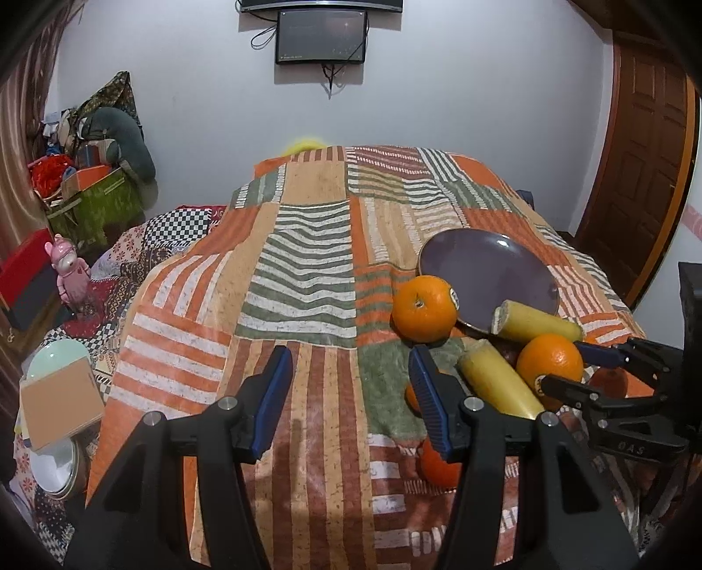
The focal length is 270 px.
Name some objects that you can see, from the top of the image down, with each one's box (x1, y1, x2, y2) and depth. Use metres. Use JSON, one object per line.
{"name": "dark purple plate", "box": [418, 228, 559, 332], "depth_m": 0.332}
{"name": "yellow-green cylindrical vegetable", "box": [491, 300, 584, 343], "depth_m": 0.208}
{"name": "yellow-green cylindrical vegetable", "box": [458, 339, 544, 419], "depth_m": 0.186}

